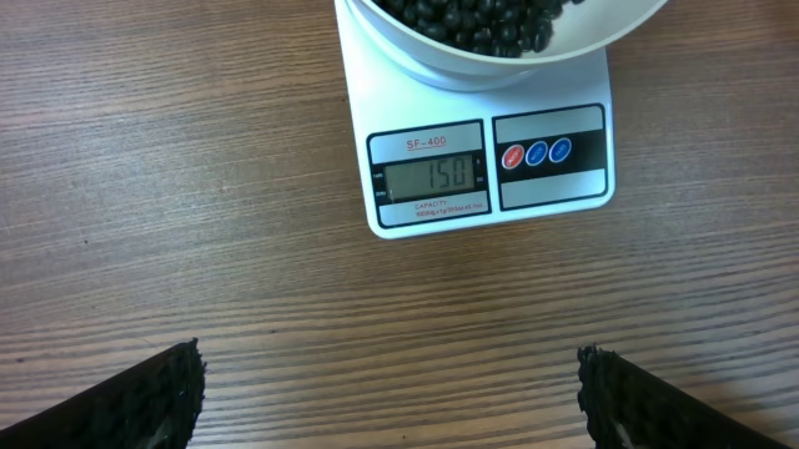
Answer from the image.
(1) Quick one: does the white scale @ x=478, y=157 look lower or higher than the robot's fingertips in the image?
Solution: The white scale @ x=478, y=157 is higher in the image.
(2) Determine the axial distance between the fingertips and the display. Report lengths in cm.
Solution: About 15.5 cm.
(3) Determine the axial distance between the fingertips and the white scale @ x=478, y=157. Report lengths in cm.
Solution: About 16.0 cm.
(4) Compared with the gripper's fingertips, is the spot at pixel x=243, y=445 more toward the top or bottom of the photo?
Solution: The spot at pixel x=243, y=445 is closer to the bottom edge than the gripper's fingertips.
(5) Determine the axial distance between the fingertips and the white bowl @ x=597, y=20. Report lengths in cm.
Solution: About 14.0 cm.
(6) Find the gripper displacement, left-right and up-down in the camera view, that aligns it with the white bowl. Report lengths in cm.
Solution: Roughly 9.2 cm to the right and 7.6 cm up.
